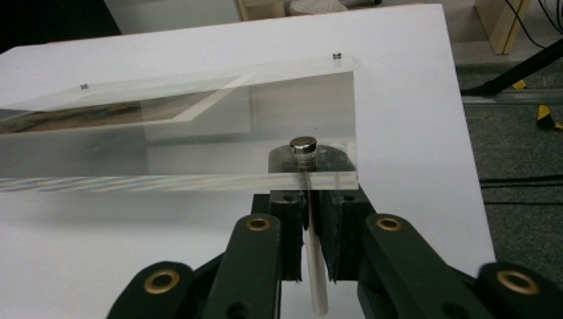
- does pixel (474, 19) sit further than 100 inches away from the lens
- No
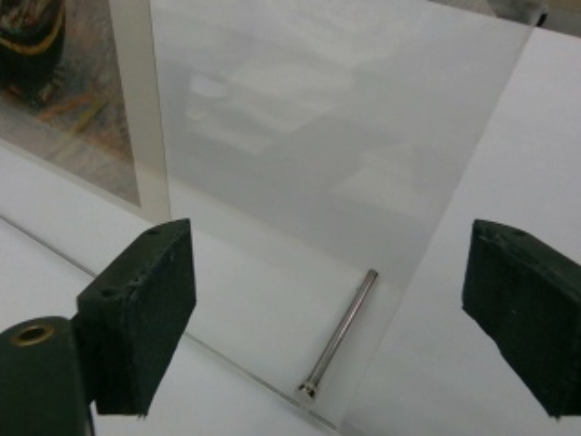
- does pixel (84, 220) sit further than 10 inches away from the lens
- No
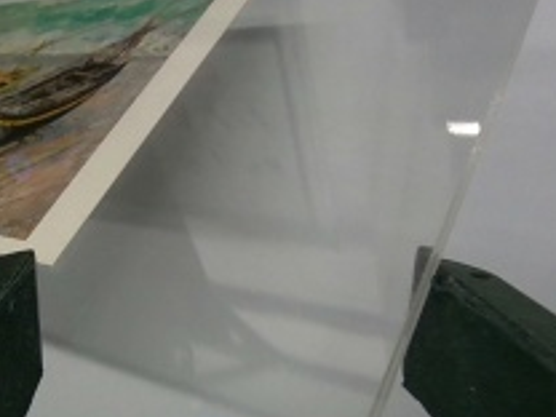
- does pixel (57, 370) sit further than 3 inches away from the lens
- Yes
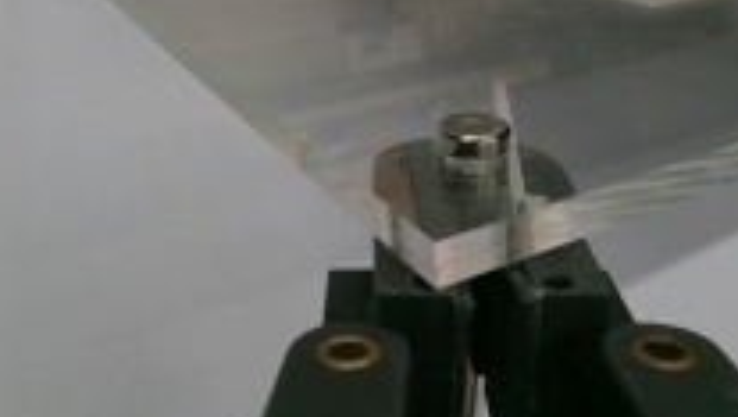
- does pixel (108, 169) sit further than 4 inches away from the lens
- Yes
